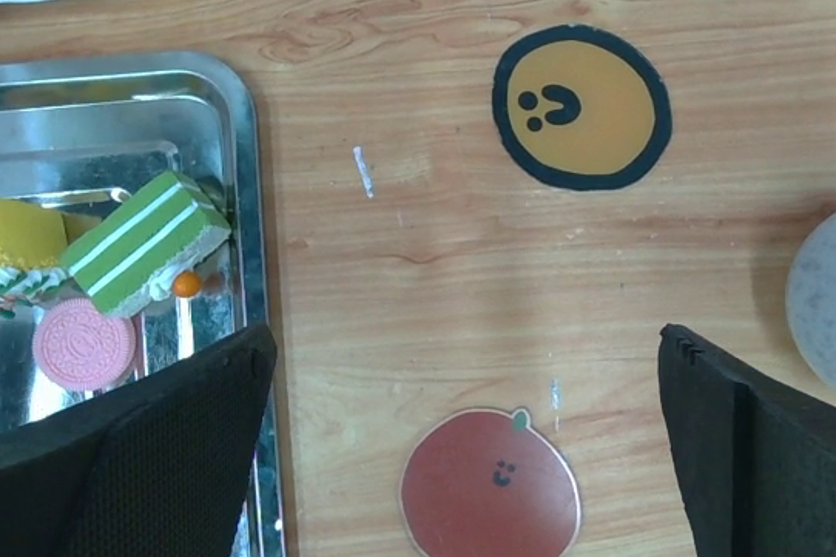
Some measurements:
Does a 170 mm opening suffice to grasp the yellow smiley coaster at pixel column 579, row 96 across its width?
Yep
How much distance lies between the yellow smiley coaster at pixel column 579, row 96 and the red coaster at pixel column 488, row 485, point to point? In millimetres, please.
195
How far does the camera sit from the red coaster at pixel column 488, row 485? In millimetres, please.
318
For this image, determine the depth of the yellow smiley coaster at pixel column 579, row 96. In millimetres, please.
330
